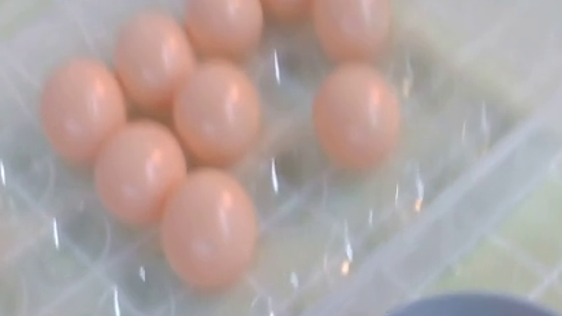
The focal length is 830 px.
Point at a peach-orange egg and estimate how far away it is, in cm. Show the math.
Location: (140, 163)
Edges: (112, 213), (165, 126)
Size in the image = √((165 − 112)² + (213 − 126)²) = 102 px
Actual size ≈ 4.9 cm
Depth = focal length × actual size ÷ size in the image = 830 × 4.9 ÷ 102 = 39.9 cm
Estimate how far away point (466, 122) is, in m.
0.44
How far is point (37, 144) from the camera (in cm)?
45.8
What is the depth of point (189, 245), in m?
0.37
